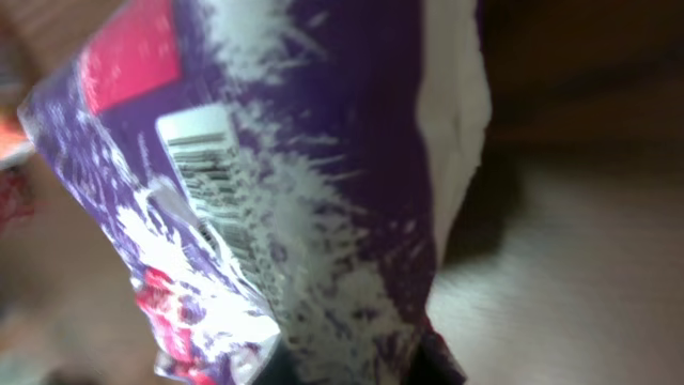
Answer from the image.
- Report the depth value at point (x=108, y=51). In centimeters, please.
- Point (x=108, y=51) sits about 7.8 centimeters away.
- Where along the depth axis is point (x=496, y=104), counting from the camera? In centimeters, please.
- Estimated at 8.9 centimeters.
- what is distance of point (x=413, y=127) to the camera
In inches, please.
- I'd say 2.3 inches.
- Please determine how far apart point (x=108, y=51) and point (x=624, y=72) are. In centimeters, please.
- Roughly 11.4 centimeters.
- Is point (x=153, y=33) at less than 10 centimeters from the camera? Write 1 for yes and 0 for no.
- 1
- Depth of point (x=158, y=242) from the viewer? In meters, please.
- Looks like 0.102 meters.
